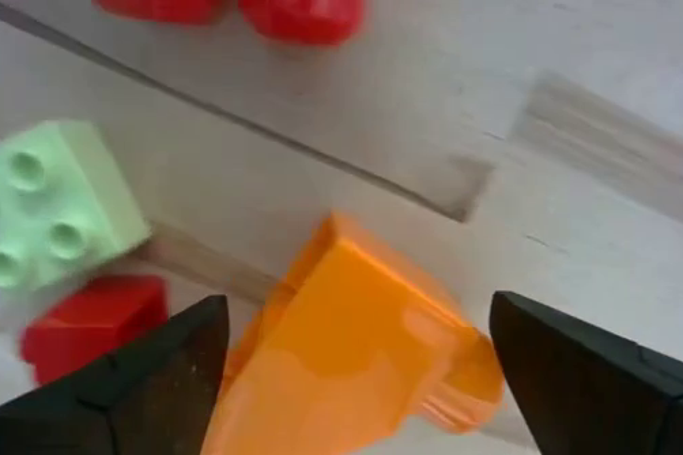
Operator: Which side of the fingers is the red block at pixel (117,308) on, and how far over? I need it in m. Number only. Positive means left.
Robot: +0.059
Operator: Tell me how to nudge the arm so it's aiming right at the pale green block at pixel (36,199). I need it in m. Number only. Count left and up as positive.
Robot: +0.074, +0.031
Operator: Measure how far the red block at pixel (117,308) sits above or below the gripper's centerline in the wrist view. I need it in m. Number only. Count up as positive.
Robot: +0.007
